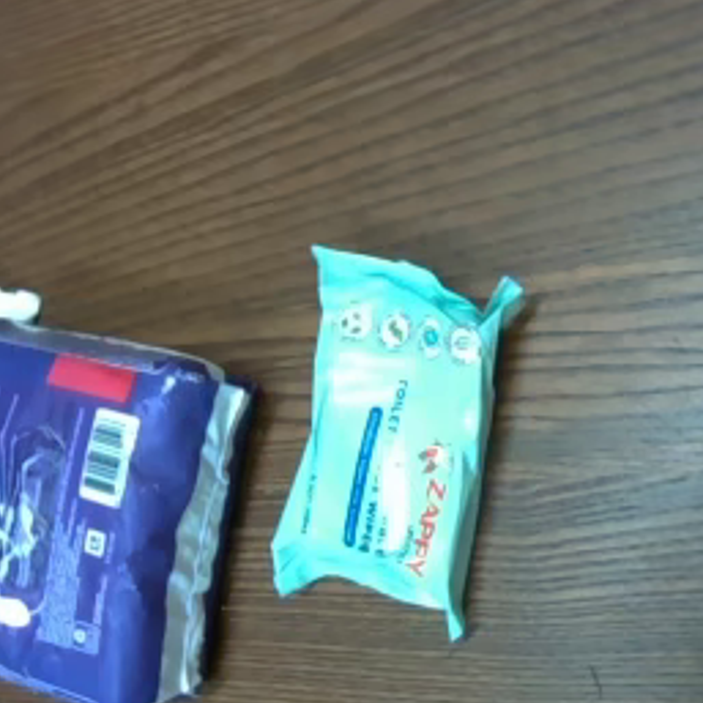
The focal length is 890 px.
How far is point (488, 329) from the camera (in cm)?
29.6
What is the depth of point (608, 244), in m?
0.308
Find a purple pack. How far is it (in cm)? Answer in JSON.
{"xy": [80, 460], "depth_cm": 31.6}
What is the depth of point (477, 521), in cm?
32.0
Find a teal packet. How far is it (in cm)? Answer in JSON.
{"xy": [384, 493], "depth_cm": 30.4}
